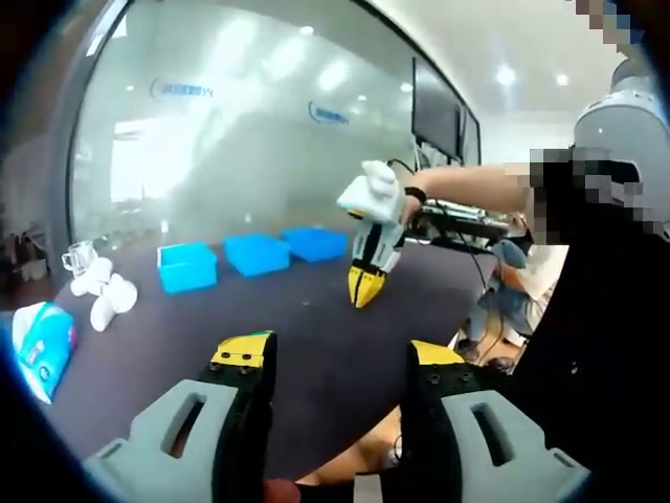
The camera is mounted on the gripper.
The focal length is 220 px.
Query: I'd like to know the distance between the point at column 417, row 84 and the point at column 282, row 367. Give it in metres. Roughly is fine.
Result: 0.95 m
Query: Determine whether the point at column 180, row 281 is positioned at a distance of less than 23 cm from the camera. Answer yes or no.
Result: no
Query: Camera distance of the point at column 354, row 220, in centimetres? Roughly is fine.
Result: 114 cm
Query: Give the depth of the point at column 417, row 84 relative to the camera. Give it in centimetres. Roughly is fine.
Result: 68 cm
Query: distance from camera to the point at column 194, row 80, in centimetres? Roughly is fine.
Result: 46 cm
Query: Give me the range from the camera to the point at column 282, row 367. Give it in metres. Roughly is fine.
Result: 0.20 m
